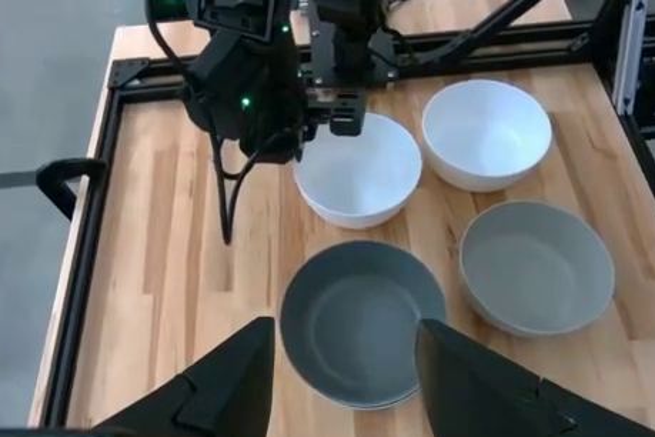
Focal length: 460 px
<question>To place the grey bowl at (363, 292) at the white bowl at (487, 127), which direction across the image would it travel, left or right?</question>
<answer>Right.</answer>
<question>is the white bowl at (487, 127) less than 8 cm across
Return a boolean.</question>
<answer>False</answer>
<question>The white bowl at (487, 127) remains still. In the picture, must the grey bowl at (363, 292) travel down or up to get to it?</question>
<answer>Up.</answer>
